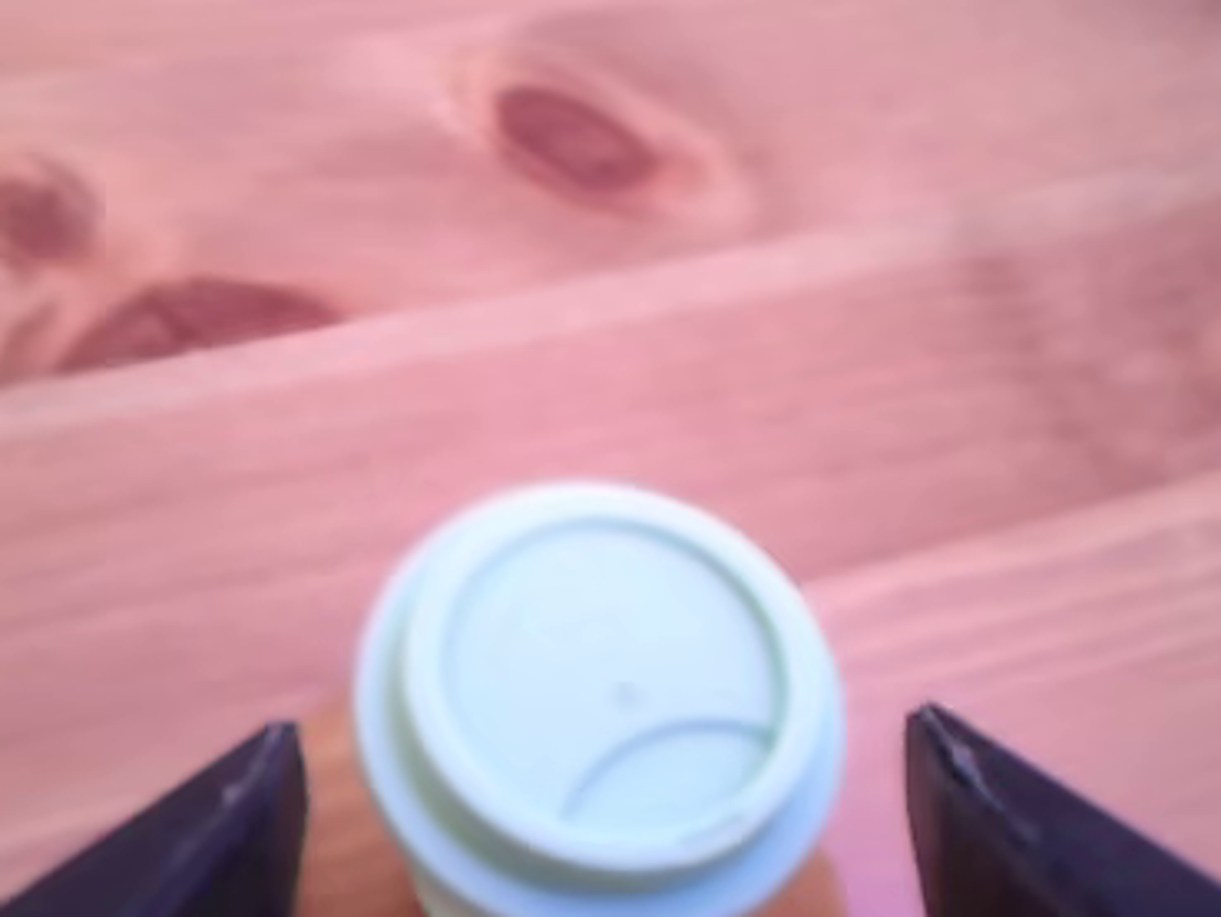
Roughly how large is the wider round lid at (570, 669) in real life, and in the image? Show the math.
Real size ≈ 3.0 cm
Endpoints: (405, 633), (822, 725)
Apparent size = √((822 − 405)² + (725 − 633)²) = 427 px
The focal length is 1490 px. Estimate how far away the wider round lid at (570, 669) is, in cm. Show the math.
Depth = focal length × real size ÷ apparent size = 1490 × 3.0 ÷ 427 = 10.5 cm
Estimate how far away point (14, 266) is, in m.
0.173
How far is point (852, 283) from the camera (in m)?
0.189
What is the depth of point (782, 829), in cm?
10.4
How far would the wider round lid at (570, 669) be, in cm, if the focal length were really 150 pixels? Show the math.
Depth = focal length × real size ÷ apparent size = 150 × 3.0 ÷ 427 = 1.1 cm
